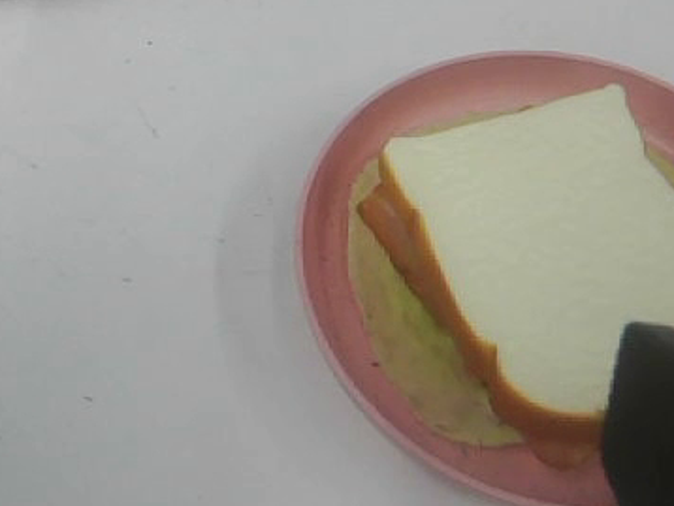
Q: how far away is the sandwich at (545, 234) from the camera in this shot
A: ~36.3 cm
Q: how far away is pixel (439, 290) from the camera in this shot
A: ~35.9 cm
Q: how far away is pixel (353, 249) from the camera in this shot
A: ~39.6 cm
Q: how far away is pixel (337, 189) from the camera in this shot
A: ~41.0 cm
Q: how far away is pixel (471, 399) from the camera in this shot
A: ~36.4 cm
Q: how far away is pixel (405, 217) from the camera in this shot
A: ~37.7 cm
